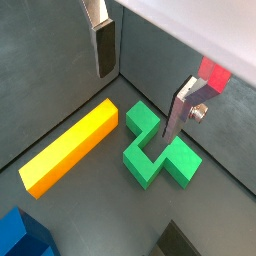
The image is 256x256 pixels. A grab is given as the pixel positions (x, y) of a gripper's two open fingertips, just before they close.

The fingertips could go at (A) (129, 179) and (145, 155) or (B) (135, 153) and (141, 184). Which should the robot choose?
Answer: A

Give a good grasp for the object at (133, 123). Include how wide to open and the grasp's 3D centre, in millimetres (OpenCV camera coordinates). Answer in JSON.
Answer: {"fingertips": [[122, 177], [151, 157]], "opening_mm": 67, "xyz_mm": [25, 56, 305]}

